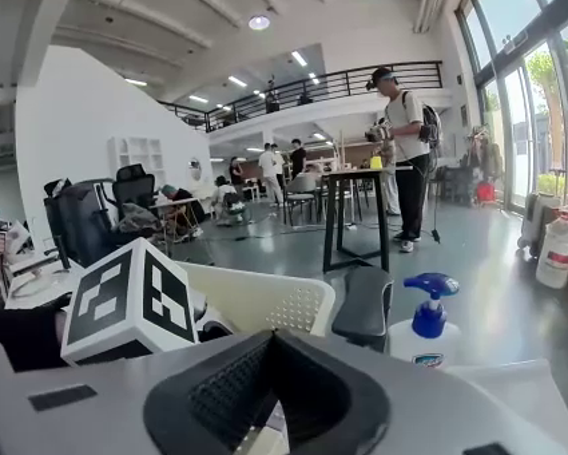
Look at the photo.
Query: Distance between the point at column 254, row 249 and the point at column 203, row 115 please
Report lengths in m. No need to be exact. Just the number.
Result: 6.4
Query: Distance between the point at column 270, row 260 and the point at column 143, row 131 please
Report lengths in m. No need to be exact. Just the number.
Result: 3.4
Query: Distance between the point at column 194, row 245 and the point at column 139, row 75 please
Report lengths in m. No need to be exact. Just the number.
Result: 7.0
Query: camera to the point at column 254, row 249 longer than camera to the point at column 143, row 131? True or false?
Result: False.
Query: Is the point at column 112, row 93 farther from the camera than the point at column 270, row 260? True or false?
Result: True.
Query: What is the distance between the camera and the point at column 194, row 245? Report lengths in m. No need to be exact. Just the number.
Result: 2.6
